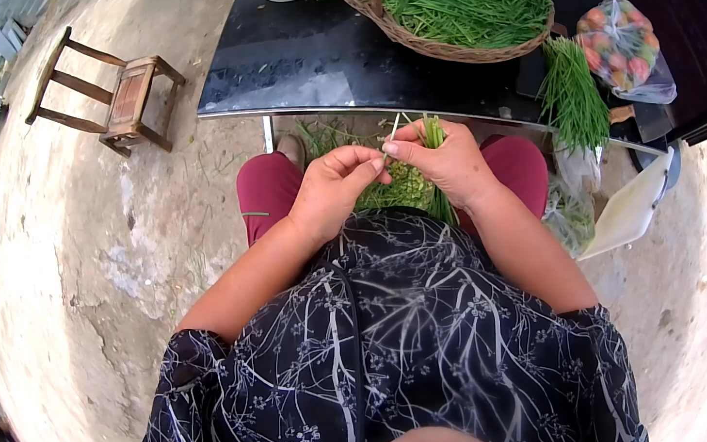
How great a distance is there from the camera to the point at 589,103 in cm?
43.2

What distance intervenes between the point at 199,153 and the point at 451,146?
1.151 m

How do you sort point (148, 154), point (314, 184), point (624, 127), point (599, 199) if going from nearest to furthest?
point (314, 184) < point (624, 127) < point (599, 199) < point (148, 154)

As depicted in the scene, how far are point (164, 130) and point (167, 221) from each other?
0.419 m

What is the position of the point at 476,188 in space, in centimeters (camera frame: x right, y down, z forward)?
(12.1, -3.1, 27.4)

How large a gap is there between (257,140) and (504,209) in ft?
3.187

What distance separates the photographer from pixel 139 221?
114.7 centimetres

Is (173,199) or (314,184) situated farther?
(173,199)

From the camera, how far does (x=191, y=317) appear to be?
29.7 centimetres

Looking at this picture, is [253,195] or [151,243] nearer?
[253,195]

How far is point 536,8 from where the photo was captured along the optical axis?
1.243 ft

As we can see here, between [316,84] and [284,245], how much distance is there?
1.323 feet

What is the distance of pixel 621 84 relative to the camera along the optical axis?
39.0 centimetres

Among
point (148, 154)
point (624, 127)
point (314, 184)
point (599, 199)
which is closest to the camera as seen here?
point (314, 184)

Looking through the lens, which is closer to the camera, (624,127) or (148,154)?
(624,127)

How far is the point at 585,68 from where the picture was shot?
0.425 meters

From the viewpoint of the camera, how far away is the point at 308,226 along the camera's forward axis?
0.303 metres

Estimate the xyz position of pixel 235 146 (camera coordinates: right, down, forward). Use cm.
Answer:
(-46.3, -28.7, 107.8)

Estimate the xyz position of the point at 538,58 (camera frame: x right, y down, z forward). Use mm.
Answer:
(416, -360, 502)

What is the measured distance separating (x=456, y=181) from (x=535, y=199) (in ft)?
0.939

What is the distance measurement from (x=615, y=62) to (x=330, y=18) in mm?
662

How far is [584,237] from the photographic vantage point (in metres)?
0.781

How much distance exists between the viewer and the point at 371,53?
1.794 feet
